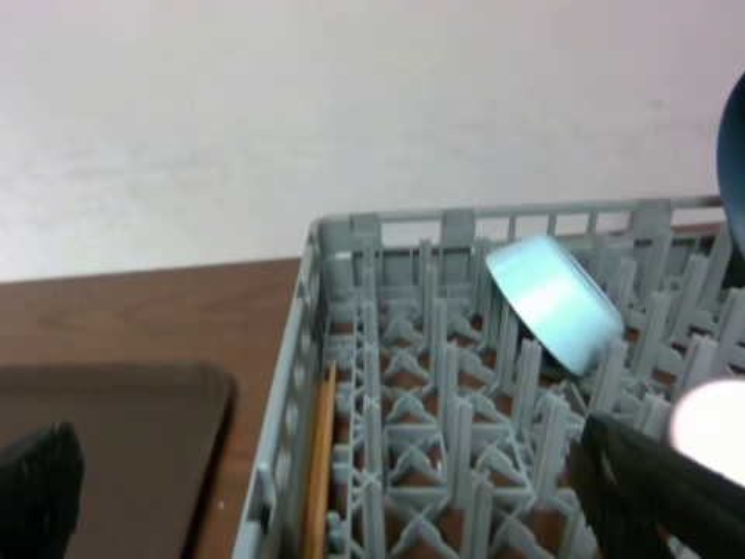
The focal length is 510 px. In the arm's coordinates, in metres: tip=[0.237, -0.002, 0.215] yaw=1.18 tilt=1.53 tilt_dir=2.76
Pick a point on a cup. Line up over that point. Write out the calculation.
Cup: pixel (734, 427)
Going straight down, the gripper lands: below the image
Error right in the image ≈ 0.196 m
Error up in the image ≈ 0.124 m
Image right, in the arm's axes = (cos(yaw), sin(yaw)) = (cos(1.18), sin(1.18)) = (0.381, 0.925)
Image up, in the arm's axes = (-sin(yaw), cos(yaw)) = (-0.925, 0.381)
Move = error right × image right + error up × image up = 0.196 × (0.381, 0.925) + 0.124 × (-0.925, 0.381) = (-0.040, 0.229) m
New position = tip + move = (0.237, -0.002) + (-0.040, 0.229) = (0.197, 0.227) m
Length of the move = √((-0.040)² + 0.229²) = 0.232 m
Lined up already (within 0.02 m)? 0.232 ≥ 0.02, so no
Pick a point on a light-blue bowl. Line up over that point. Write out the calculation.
Light-blue bowl: pixel (554, 300)
Going straight down, the gripper lands: below the image
Error right in the image ≈ 0.153 m
Error up in the image ≈ 0.243 m
Image right, in the arm's axes = (cos(yaw), sin(yaw)) = (cos(1.18), sin(1.18)) = (0.381, 0.925)
Image up, in the arm's axes = (-sin(yaw), cos(yaw)) = (-0.925, 0.381)
Move = error right × image right + error up × image up = 0.153 × (0.381, 0.925) + 0.243 × (-0.925, 0.381) = (-0.166, 0.234) m
New position = tip + move = (0.237, -0.002) + (-0.166, 0.234) = (0.071, 0.232) m
Length of the move = √((-0.166)² + 0.234²) = 0.287 m
Lined up already (within 0.02 m)? 0.287 ≥ 0.02, so no
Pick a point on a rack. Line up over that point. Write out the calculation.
Rack: pixel (339, 250)
Going straight down, the gripper lands: below the image
Error right in the image ≈ 0.001 m
Error up in the image ≈ 0.419 m
Image right, in the arm's axes = (cos(yaw), sin(yaw)) = (cos(1.18), sin(1.18)) = (0.381, 0.925)
Image up, in the arm's axes = (-sin(yaw), cos(yaw)) = (-0.925, 0.381)
Move = error right × image right + error up × image up = 0.001 × (0.381, 0.925) + 0.419 × (-0.925, 0.381) = (-0.387, 0.161) m
New position = tip + move = (0.237, -0.002) + (-0.387, 0.161) = (-0.150, 0.159) m
Length of the move = √((-0.387)² + 0.161²) = 0.419 m
Lined up already (within 0.02 m)? 0.419 ≥ 0.02, so no
